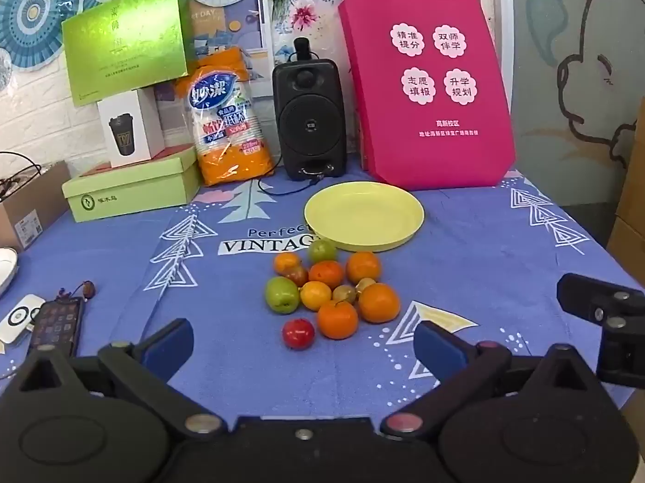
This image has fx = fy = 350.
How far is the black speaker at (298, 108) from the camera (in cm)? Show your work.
Real span ≈ 12.7 cm
Edges: (275, 111), (343, 104)
Apparent span = √((343 − 275)² + (111 − 104)²) = 68 px
Distance from the camera = focal length × real span / apparent span = 350 × 12.7 / 68 = 65.4 cm
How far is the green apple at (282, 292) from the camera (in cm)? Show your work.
Real span ≈ 4.2 cm
Edges: (282, 276), (282, 313)
Apparent span = 313 − 276 = 37 px
Distance from the camera = focal length × real span / apparent span = 350 × 4.2 / 37 = 39.7 cm
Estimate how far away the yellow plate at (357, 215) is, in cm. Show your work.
Real span ≈ 18.5 cm
Edges: (304, 216), (423, 216)
Apparent span = 423 − 304 = 119 px
Distance from the camera = focal length × real span / apparent span = 350 × 18.5 / 119 = 54.4 cm
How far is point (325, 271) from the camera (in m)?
0.400
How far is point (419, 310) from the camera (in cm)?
35.7
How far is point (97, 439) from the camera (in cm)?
4.7
